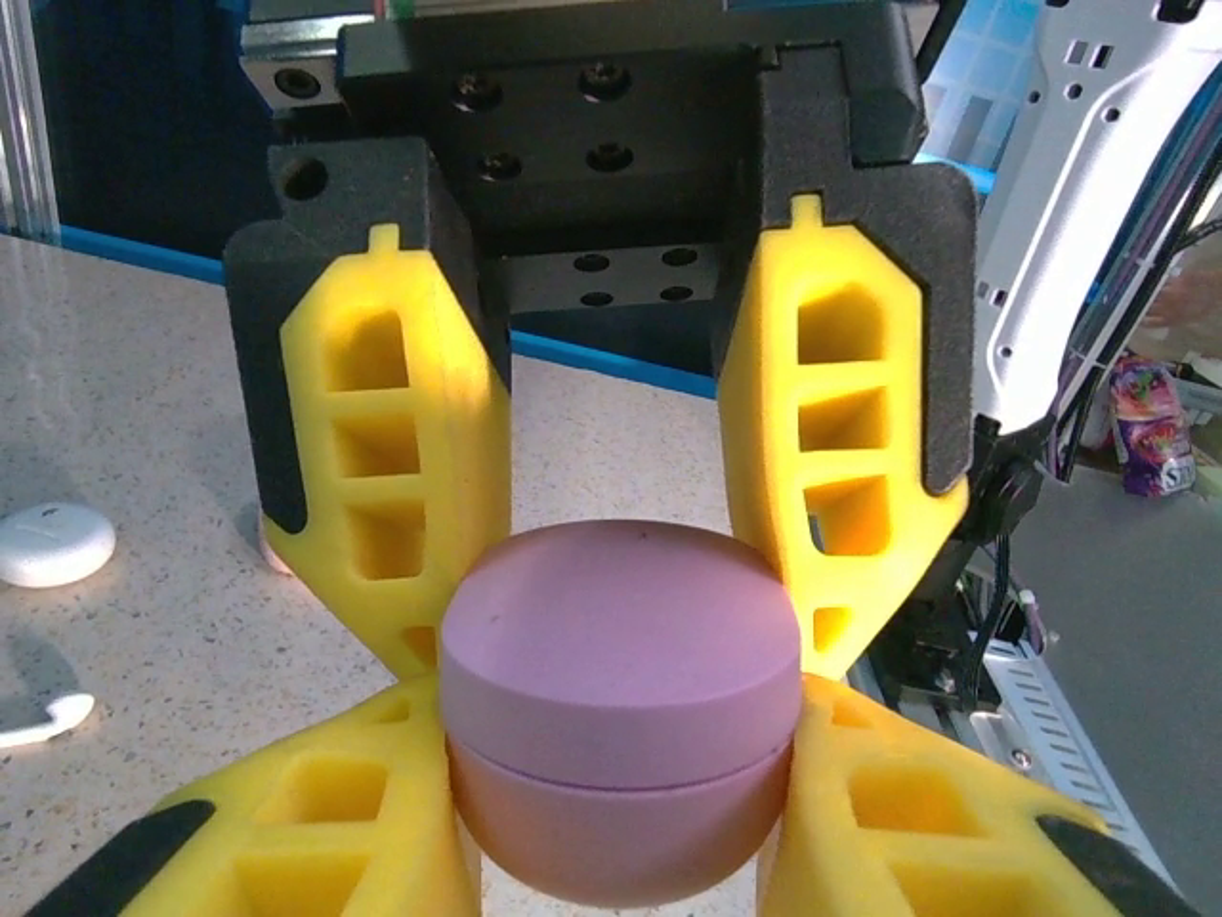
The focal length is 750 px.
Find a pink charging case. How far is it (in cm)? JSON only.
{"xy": [621, 677], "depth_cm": 7.0}
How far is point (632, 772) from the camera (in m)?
0.067
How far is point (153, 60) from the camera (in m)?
0.640
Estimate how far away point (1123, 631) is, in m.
0.520
